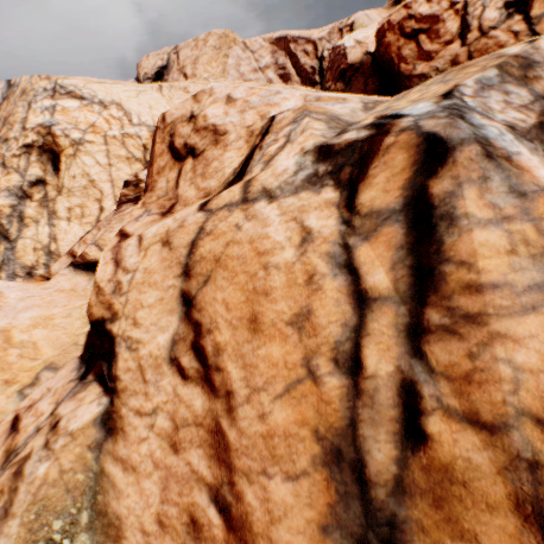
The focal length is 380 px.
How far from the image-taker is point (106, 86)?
69.7ft

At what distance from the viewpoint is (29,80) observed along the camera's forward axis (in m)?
20.9

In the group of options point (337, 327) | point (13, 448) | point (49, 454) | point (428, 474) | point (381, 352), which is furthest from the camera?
point (13, 448)

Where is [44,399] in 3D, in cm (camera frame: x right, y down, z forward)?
(-418, 230, 720)

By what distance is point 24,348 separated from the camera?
894cm

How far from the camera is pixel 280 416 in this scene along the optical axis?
4771 mm

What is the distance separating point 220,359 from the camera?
17.8 feet

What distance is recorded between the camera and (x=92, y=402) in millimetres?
6441

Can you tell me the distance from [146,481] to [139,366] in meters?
1.57

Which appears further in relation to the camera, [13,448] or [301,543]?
[13,448]

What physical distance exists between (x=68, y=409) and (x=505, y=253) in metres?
6.68

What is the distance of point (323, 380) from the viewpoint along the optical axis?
449 cm

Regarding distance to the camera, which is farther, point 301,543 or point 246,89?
point 246,89

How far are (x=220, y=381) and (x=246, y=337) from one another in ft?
2.43

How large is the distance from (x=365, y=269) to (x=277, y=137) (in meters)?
3.16

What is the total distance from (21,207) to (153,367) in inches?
698

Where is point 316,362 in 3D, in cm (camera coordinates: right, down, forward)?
(51, 102, 456)

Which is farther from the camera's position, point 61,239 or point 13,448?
point 61,239

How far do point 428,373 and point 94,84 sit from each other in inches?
939

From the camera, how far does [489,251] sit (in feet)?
12.3

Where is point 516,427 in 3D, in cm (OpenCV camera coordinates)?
(207, 129, 345)

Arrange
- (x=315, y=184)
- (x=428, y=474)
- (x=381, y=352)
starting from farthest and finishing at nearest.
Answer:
1. (x=315, y=184)
2. (x=381, y=352)
3. (x=428, y=474)

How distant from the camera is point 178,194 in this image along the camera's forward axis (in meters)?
8.02
